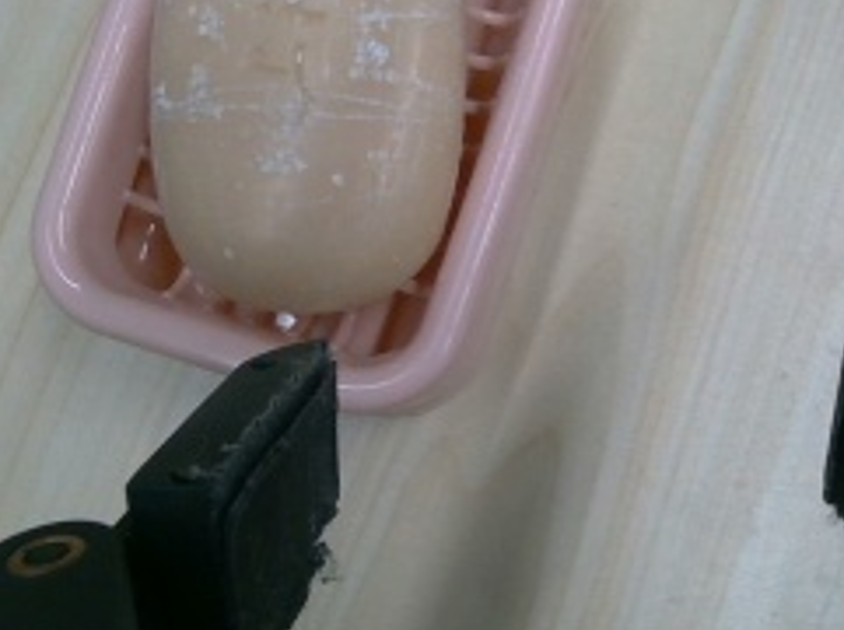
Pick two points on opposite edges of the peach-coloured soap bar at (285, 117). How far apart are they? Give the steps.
Real size ≈ 5.4 cm
Edges: (152, 117), (460, 117)
Size in pixels = 460 - 152 = 308 px
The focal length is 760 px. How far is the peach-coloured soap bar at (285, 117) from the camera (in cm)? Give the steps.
Distance from the camera = focal length × real size / size in pixels = 760 × 5.4 / 308 = 13.3 cm
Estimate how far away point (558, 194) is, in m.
0.171
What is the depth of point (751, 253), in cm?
16.9
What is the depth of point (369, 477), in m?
0.168
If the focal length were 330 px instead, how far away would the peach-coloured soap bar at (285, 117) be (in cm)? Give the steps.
Distance from the camera = focal length × real size / size in pixels = 330 × 5.4 / 308 = 5.8 cm
